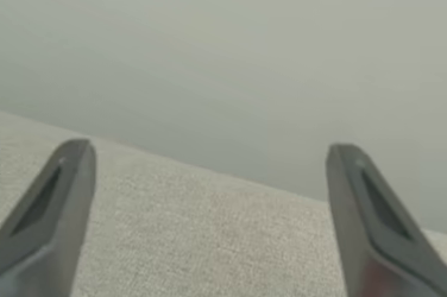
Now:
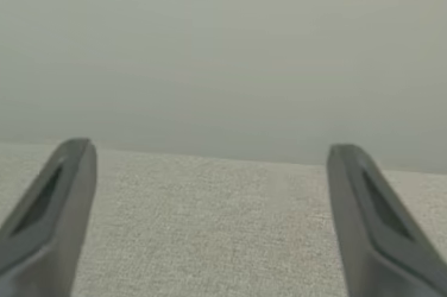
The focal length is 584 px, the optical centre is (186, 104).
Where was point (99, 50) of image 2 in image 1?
[63, 12]
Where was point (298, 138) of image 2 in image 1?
[246, 138]
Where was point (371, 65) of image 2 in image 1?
[329, 84]
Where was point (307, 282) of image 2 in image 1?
out of view
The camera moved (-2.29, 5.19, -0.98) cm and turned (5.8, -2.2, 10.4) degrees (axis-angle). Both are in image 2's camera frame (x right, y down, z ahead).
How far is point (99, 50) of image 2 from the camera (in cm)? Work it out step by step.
Same point in image 1: (63, 12)
Lens distortion: small
Without the rotation = (63, 12) rotated by (-5.8, 2.2, -10.4) degrees = (78, 93)
Parallax in y = 93 - 50 = 43 px
Pixels from centre = 93 - 104 = -11 px
Depth = (focal length × move down - pixels from centre × move ahead) / parallax = (584 × 5.19 - (-11) × (-0.98)) / 43 = (3030.96 - 10.78) / 43 = 3020.18 / 43 = 70.2 cm
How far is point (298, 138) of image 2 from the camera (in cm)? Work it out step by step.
Same point in image 1: (246, 138)
Lens distortion: small
Without the rotation = (246, 138) rotated by (-5.8, 2.2, -10.4) degrees = (280, 184)
Parallax in y = 184 - 138 = 46 px
Pixels from centre = 184 - 104 = 80 px
Depth = (focal length × move down - pixels from centre × move ahead) / parallax = (584 × 5.19 - 80 × (-0.98)) / 46 = (3030.96 - (-78.4)) / 46 = 3109.36 / 46 = 67.6 cm
